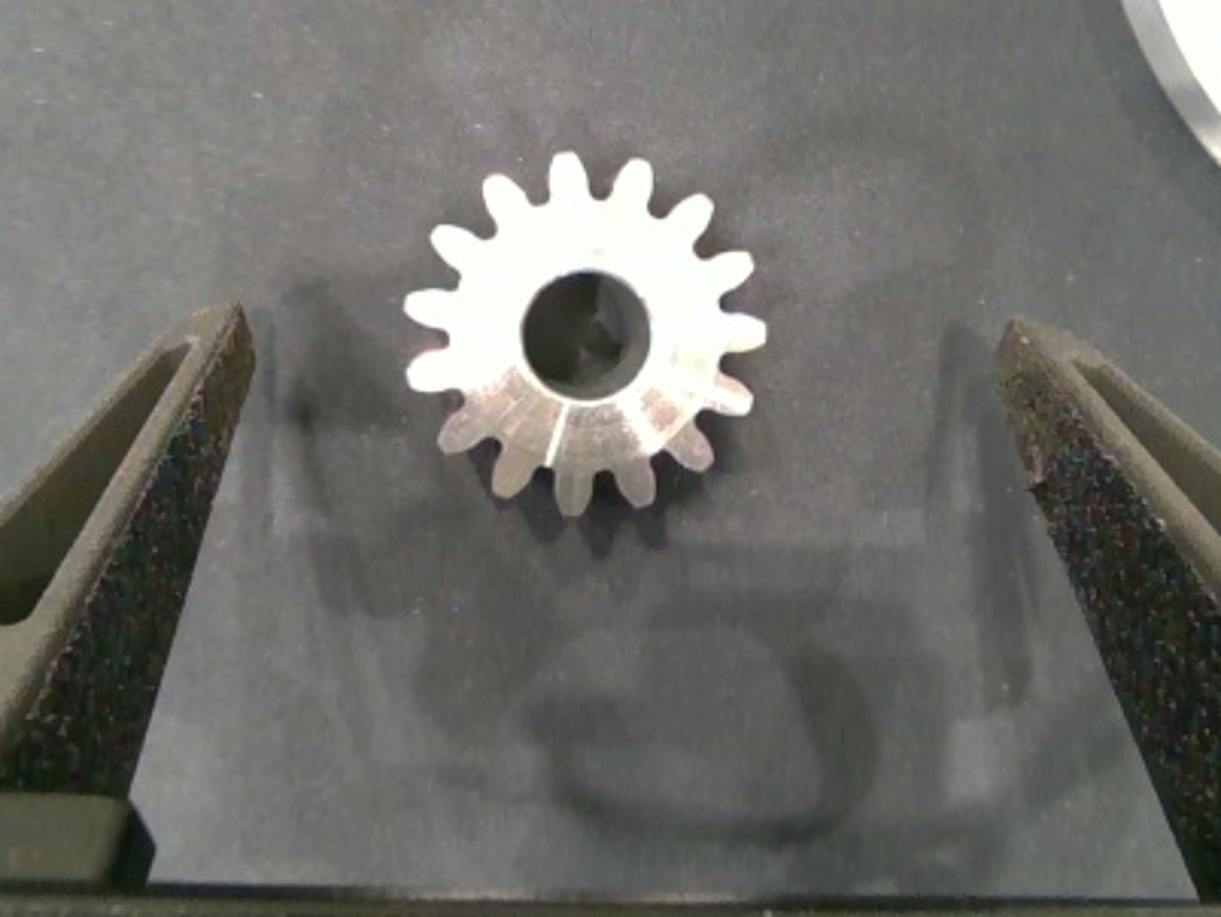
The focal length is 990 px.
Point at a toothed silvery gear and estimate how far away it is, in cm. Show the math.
Pixel: (584, 323)
Opposite edges: (452, 340), (764, 327)
Size in pixels = sqrt((764 - 452)^2 + (340 - 327)^2) = 312 px
True size: about 4.0 cm
Depth = focal length * true size / size in pixels = 990 * 4.0 / 312 = 12.7 cm
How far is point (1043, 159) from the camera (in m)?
0.136
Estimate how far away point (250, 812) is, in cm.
13.7
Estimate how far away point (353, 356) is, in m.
0.132
